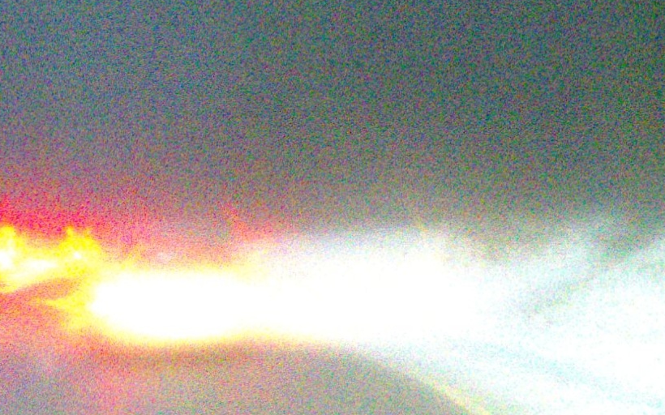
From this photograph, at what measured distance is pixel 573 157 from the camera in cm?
4597

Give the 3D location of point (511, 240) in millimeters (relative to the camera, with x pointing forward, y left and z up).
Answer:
(44983, -2898, -526)

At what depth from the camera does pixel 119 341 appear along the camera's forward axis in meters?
27.2

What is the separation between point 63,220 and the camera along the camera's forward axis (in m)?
45.1

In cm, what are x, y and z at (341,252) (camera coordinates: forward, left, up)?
(4759, -15, -77)

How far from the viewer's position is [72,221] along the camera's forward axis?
44871mm

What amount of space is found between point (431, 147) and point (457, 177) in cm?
115

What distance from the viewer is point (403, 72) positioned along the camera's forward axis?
5333 cm

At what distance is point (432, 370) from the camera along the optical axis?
25214mm

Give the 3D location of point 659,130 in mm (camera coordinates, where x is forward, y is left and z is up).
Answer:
(36952, -4362, 1022)

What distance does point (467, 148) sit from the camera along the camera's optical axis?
159ft

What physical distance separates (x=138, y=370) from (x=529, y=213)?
61.0ft

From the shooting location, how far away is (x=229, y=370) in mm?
27250

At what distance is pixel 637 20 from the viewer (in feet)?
122

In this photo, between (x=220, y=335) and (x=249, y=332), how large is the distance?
0.28 m
